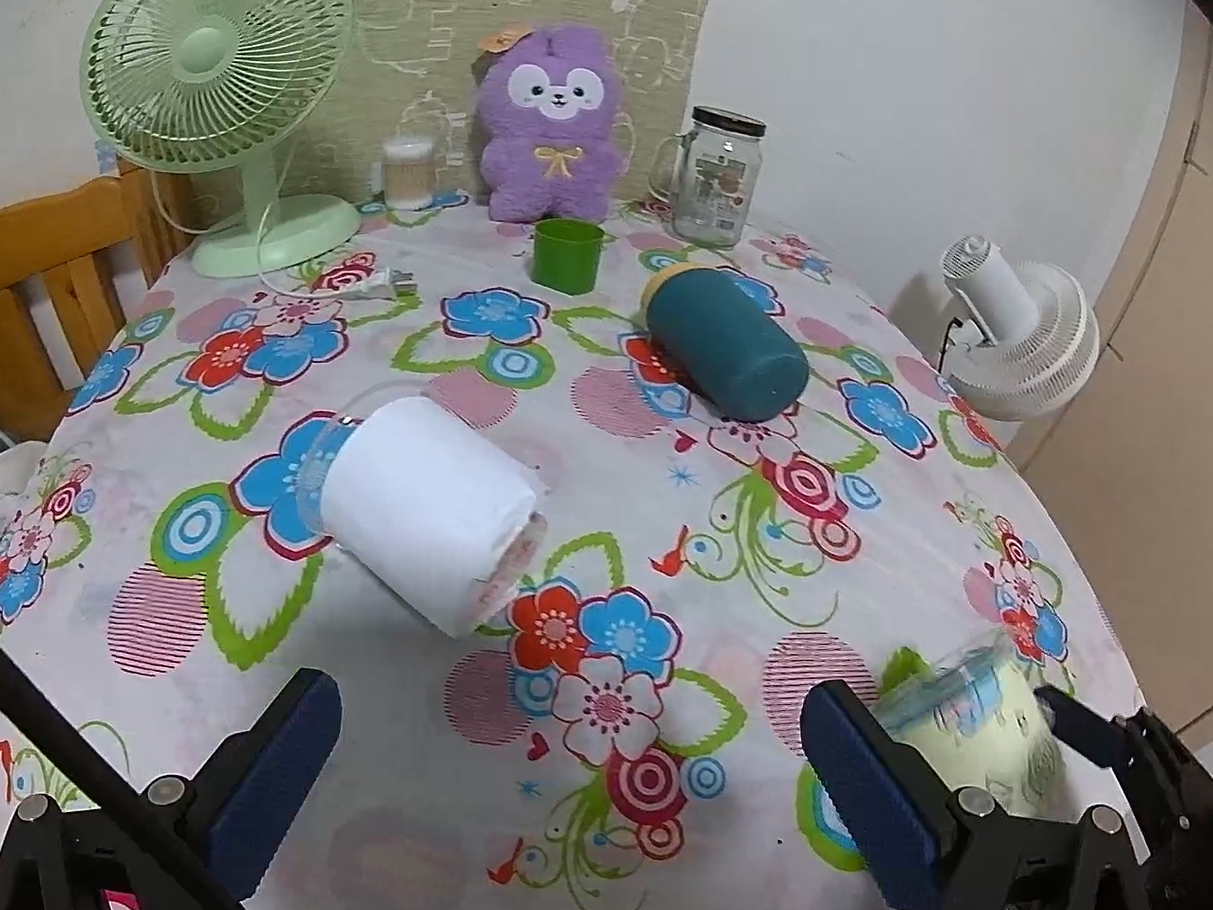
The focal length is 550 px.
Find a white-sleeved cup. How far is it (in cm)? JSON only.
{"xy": [427, 509], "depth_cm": 17.4}
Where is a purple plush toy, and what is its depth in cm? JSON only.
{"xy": [549, 129], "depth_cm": 41.8}
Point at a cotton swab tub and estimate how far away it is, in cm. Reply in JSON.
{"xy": [408, 172], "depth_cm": 46.2}
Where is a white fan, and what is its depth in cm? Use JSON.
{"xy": [1021, 339], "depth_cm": 56.1}
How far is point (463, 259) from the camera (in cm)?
41.9
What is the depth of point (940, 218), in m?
0.625
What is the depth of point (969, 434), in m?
0.348
